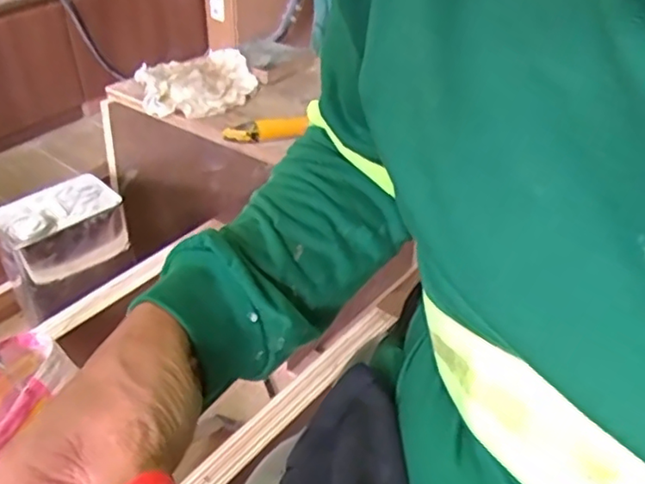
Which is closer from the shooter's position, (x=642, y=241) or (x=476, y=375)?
(x=642, y=241)

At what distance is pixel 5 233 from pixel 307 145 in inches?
20.32

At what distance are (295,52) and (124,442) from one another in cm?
77.0

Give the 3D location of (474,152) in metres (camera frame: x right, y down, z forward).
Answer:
(0.058, -0.035, 0.245)

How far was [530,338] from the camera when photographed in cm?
24.2

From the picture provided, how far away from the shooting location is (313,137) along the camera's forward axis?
430mm

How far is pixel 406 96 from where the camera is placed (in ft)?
0.889

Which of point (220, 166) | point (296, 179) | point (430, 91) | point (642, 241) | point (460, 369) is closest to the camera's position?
point (642, 241)

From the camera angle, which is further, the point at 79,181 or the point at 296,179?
the point at 79,181

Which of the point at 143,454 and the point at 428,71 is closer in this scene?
the point at 143,454

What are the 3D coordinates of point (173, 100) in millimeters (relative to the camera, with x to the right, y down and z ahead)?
(-192, -183, 792)

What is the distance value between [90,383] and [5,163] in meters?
1.568

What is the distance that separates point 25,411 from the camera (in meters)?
0.575

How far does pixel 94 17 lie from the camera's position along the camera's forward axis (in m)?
1.699

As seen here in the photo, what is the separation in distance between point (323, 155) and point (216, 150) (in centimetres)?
66.0

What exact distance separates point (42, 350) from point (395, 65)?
563 mm

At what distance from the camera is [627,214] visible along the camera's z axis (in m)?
0.205

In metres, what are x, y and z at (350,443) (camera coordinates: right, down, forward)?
(0.014, 0.105, 0.327)

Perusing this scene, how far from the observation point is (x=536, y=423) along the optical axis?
10.22 inches

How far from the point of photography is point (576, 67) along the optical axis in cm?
20.3

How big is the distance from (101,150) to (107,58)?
27.6cm

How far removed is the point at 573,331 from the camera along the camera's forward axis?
229 millimetres

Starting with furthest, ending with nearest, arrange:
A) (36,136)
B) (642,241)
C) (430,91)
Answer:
(36,136) > (430,91) > (642,241)
